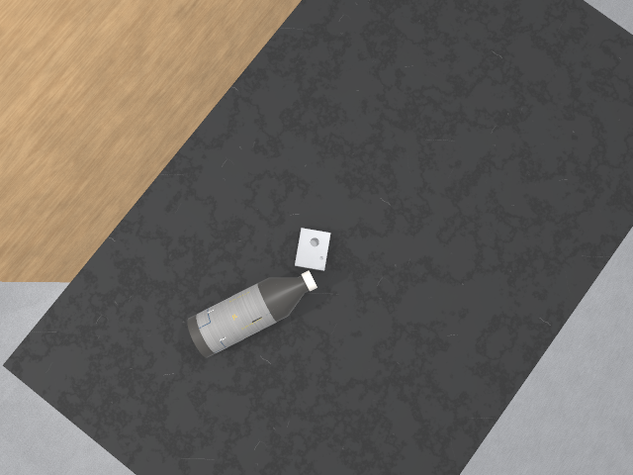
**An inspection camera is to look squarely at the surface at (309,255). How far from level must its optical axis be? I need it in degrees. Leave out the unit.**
90

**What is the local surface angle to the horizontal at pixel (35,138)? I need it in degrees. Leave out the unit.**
90

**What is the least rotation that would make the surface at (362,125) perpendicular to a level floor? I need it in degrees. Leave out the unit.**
90

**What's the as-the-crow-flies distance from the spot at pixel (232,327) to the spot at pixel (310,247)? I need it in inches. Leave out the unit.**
7

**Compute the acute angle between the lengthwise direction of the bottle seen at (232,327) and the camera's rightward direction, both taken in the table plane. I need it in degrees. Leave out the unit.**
27

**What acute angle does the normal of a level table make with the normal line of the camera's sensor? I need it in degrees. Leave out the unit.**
6

